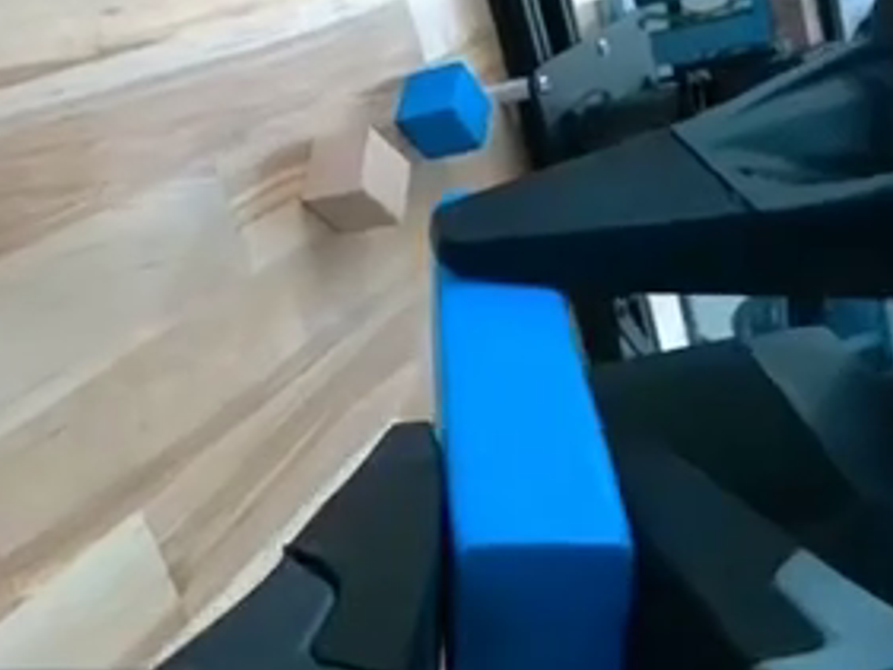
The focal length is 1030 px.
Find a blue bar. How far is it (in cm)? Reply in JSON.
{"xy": [532, 509], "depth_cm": 8.2}
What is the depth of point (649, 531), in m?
0.081
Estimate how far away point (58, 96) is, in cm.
30.7
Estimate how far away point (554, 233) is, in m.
0.130
